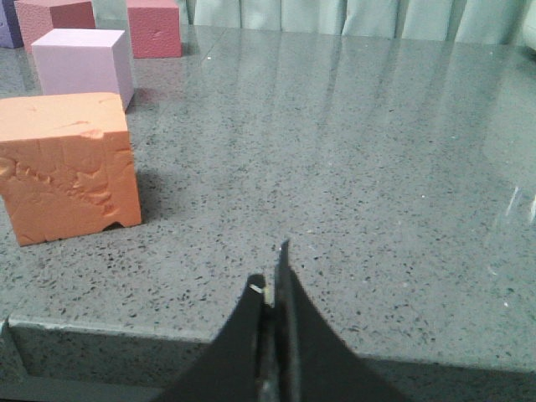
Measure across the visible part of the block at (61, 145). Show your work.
True size ≈ 8.0 cm
Opposite edges: (55, 96), (74, 235)
Size in pixels = sqrt((74 - 55)^2 + (235 - 96)^2) = 140 px
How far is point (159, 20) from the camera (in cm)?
50.6
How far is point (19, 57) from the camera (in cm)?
50.3
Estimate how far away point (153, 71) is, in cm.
48.2
